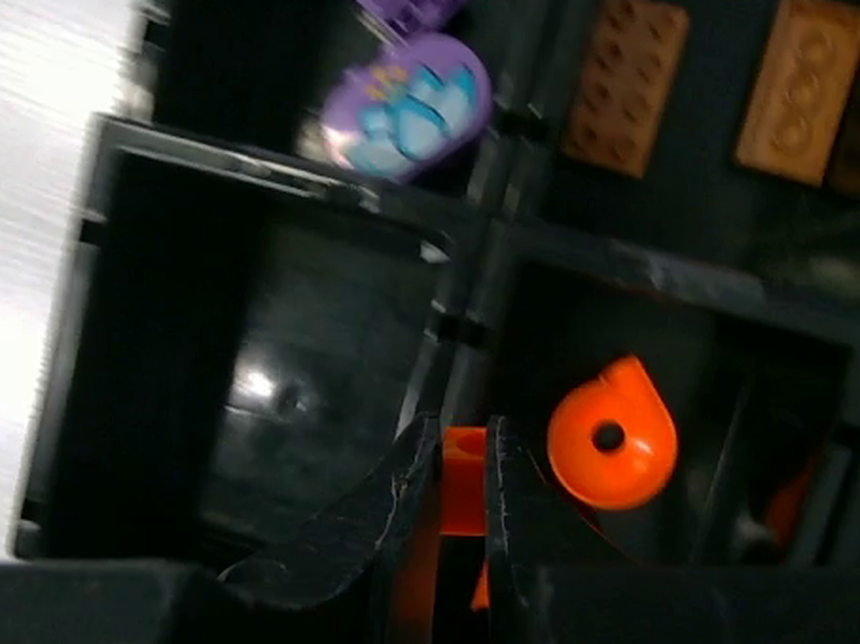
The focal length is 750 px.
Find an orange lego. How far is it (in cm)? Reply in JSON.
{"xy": [637, 40], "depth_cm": 27.8}
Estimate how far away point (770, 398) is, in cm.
27.3
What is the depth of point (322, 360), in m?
0.301
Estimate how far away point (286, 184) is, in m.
0.217
